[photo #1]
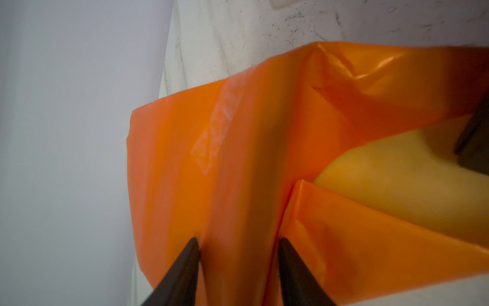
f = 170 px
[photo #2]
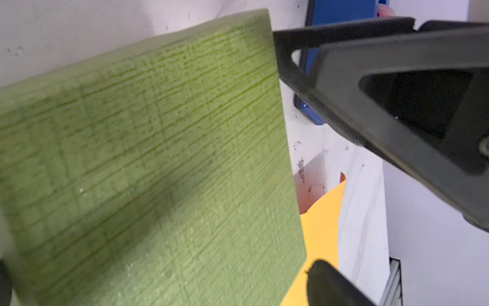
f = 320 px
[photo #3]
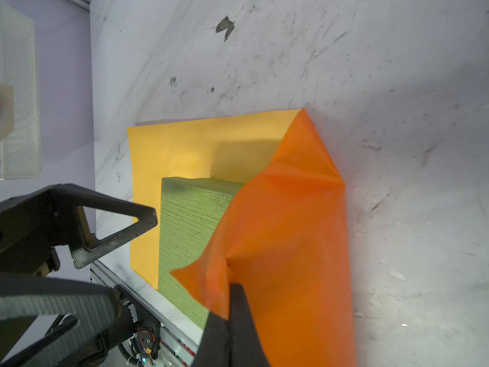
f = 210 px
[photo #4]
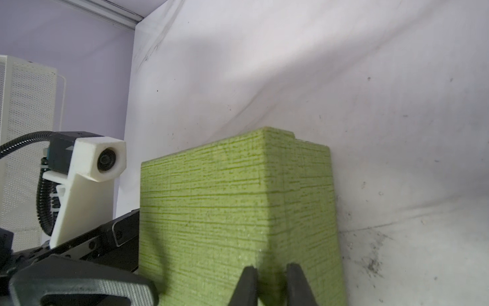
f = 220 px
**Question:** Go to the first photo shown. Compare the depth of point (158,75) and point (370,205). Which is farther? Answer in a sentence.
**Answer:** Point (158,75) is farther.

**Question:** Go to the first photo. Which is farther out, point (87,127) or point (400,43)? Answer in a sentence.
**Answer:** The farther one is point (87,127).

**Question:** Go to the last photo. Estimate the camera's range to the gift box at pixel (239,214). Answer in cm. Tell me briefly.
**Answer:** 10.1 centimeters from the camera.

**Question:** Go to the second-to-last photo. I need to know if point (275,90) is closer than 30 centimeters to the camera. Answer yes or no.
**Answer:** yes

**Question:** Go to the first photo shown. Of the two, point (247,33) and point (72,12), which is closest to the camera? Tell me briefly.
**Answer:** Going with point (247,33).

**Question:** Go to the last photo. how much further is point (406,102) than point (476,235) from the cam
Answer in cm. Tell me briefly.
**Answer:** 2.5 centimeters behind.

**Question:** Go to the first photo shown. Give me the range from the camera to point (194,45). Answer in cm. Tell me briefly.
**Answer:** 27.8 centimeters, roughly.

